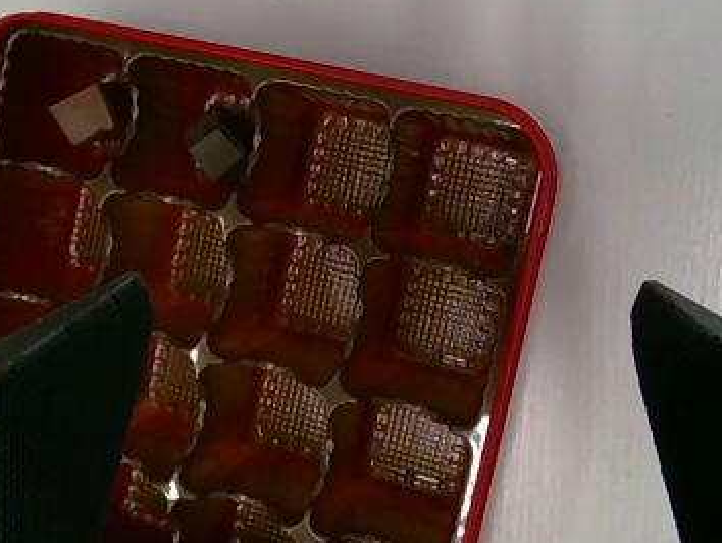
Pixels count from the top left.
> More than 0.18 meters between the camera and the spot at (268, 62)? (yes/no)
Yes
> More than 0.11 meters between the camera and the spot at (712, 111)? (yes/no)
Yes
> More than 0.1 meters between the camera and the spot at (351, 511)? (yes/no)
Yes
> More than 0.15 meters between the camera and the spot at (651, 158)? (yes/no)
Yes
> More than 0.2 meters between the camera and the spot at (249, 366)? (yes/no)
Yes
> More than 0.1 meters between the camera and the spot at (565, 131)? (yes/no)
Yes
